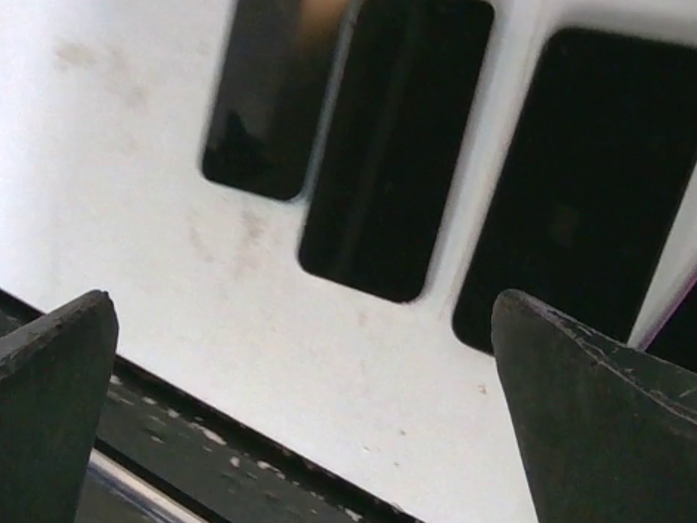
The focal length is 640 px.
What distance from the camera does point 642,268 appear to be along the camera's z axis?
26.7 cm

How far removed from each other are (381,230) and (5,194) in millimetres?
274

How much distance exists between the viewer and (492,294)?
29.1 cm

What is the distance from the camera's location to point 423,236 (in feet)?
0.986

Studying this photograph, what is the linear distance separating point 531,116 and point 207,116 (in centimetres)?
17.5

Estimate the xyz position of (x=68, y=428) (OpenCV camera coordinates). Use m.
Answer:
(-0.053, 0.032, 0.120)

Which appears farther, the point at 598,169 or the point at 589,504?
the point at 598,169

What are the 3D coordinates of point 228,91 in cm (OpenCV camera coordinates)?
(-6.6, -9.3, 33.9)

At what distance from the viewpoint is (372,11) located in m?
0.305

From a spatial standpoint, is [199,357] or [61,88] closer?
[199,357]

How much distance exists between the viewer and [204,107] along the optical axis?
1.156ft

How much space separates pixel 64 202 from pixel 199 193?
106mm

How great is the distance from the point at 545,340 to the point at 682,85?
18.9 cm

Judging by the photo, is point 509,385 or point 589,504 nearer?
point 589,504

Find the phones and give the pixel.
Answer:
(397, 142)

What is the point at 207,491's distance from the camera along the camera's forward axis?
356 millimetres

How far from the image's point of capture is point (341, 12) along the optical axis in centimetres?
31.1

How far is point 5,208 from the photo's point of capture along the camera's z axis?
1.368ft
